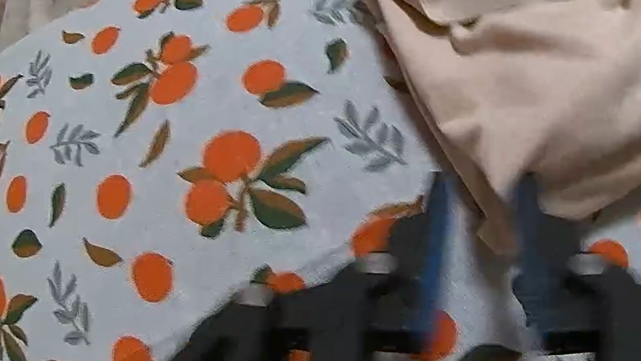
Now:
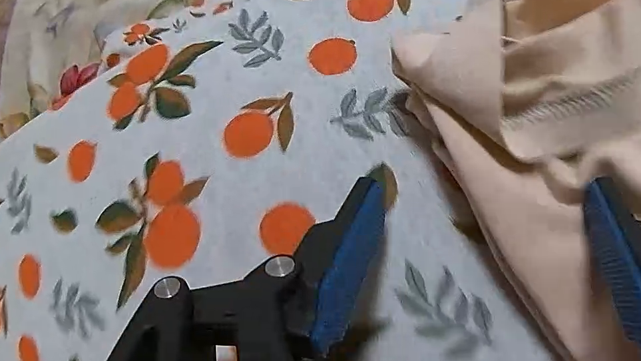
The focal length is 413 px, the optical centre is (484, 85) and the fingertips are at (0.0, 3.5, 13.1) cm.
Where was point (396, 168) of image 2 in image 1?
[349, 42]
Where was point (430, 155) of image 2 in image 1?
[374, 35]
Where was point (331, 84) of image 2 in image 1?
out of view
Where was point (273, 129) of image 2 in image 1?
[263, 16]
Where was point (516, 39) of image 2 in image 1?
out of view
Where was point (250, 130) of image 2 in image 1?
[247, 16]
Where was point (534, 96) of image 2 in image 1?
out of view
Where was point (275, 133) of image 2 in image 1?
[264, 18]
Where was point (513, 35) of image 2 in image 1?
out of view
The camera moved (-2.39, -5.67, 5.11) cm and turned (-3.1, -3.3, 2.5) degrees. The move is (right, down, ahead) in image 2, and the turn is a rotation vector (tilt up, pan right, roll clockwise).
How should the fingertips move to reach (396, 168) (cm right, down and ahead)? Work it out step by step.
Same point in image 1: (349, 42)
Lens distortion: small
Without the rotation = (349, 42) rotated by (3.1, 3.3, -2.5) degrees = (372, 26)
Parallax in y = 26 - 168 = -142 px
Pixels from centre = 26 - 85 = -59 px
Depth = (focal length * move down - pixels from centre * move ahead) / parallax = (413 * (-5.67) - (-59) * 5.11) / (-142) = (-2341.71 - (-301.49)) / (-142) = -2040.22 / (-142) = 14.4 cm
Right of the camera ~ -3.2 cm
Down from the camera ~ 3.0 cm
Offset = (right, down, depth) - fingertips = (-3.2, 3.0, 14.4) - (0.0, 3.5, 13.1) = (-3.2, -0.5, 1.3) cm
Is that point where the fingertips would close? maybe
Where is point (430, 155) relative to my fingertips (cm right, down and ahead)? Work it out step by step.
Same point in image 1: (374, 35)
Lens distortion: small
Without the rotation = (374, 35) rotated by (3.1, 3.3, -2.5) degrees = (396, 17)
Parallax in y = 17 - 155 = -138 px
Pixels from centre = 17 - 85 = -68 px
Depth = (focal length * move down - pixels from centre * move ahead) / parallax = (413 * (-5.67) - (-68) * 5.11) / (-138) = (-2341.71 - (-347.48)) / (-138) = -1994.23 / (-138) = 14.5 cm
Right of the camera = (x - centre x) * depth / focal length = (430 - 484) * 14.5 / 413 = -1.9 cm
Down from the camera = (y - centre y) * depth / focal length = (155 - 85) * 14.5 / 413 = 2.5 cm
Offset = (right, down, depth) - fingertips = (-1.9, 2.5, 14.5) - (0.0, 3.5, 13.1) = (-1.9, -1.0, 1.4) cm
Is that point where the fingertips would close? no
